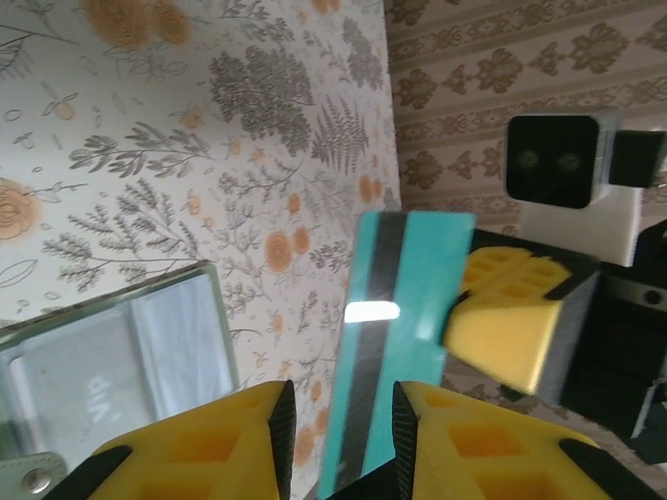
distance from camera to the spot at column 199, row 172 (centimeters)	30.6
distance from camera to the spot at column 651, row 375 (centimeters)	15.7
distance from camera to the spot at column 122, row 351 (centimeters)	24.0
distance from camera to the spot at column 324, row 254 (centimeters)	46.2
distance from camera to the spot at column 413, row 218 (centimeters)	11.1
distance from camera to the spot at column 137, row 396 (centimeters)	24.7
